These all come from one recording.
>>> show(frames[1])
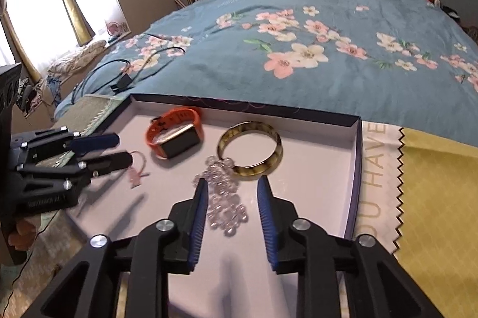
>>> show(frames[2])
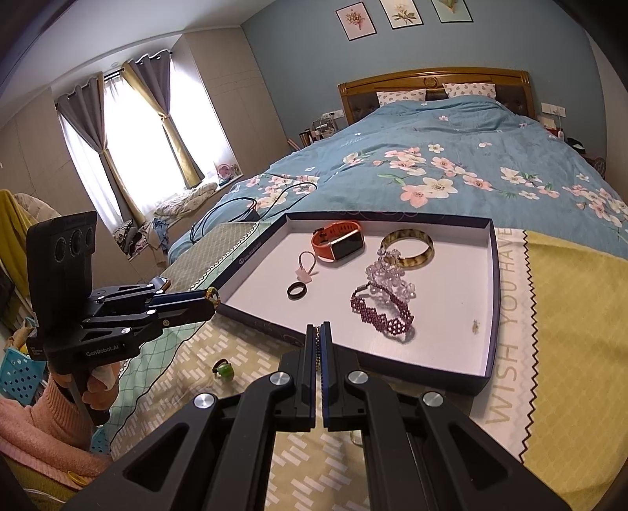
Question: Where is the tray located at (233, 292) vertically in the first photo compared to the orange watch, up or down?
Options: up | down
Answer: down

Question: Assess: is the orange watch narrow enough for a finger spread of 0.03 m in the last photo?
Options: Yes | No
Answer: No

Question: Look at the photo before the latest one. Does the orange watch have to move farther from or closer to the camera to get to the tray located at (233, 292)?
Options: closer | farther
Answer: closer

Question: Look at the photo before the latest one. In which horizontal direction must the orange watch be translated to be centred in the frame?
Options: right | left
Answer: right

